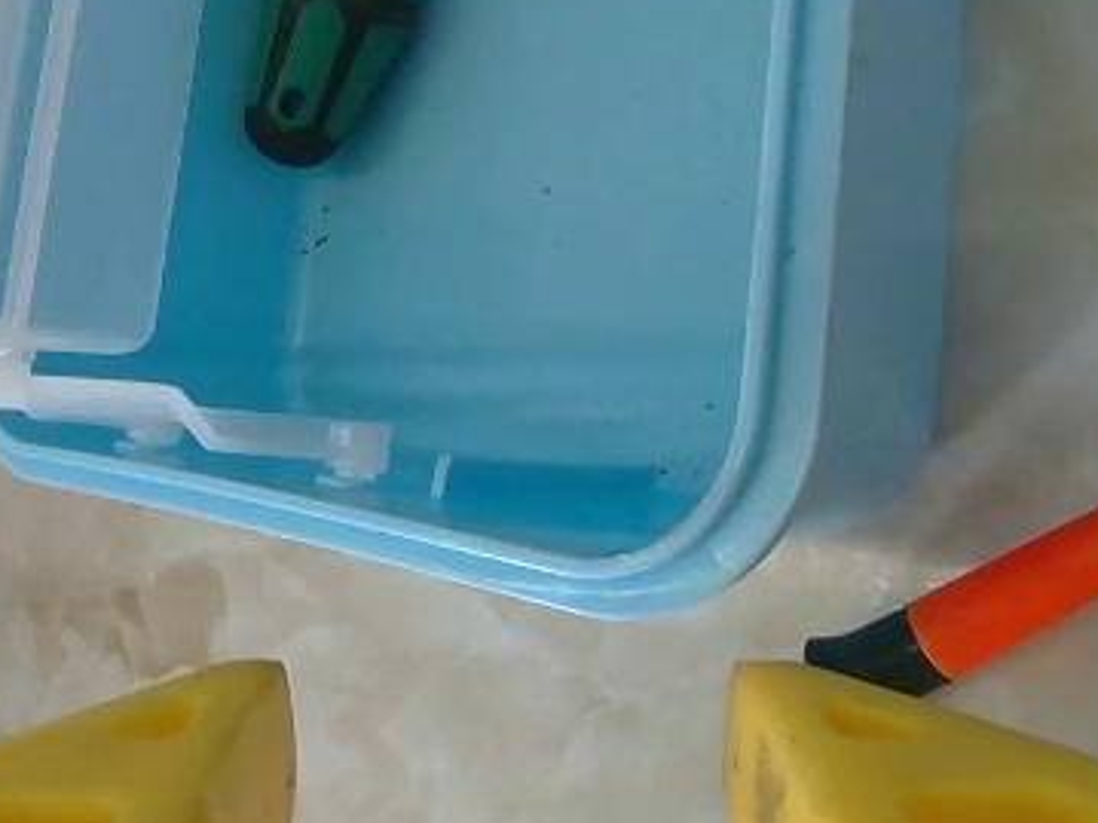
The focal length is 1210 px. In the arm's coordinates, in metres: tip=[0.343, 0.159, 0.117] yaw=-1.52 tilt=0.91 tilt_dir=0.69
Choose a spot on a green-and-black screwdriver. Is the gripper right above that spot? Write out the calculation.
Green-and-black screwdriver: at (344, 13)
Where the gripper would land: (918, 649)
Gap right in the picture ≈ -0.096 m
Gap up in the picture ≈ 0.116 m
Picture right, in the arm's axes = (cos(yaw), sin(yaw)) = (cos(-1.52), sin(-1.52)) = (0.051, -0.999)
Picture up, in the arm's axes = (-sin(yaw), cos(yaw)) = (0.999, 0.051)
Move = gap right · picture right + gap up · picture up = -0.096 · (0.051, -0.999) + 0.116 · (0.999, 0.051) = (0.111, 0.102) m
Target = tip + move = (0.343, 0.159) + (0.111, 0.102) = (0.454, 0.261) m
Length of the move = √(0.111² + 0.102²) = 0.151 m
Lined up (within 0.02 m)? 0.151 ≥ 0.02, so no
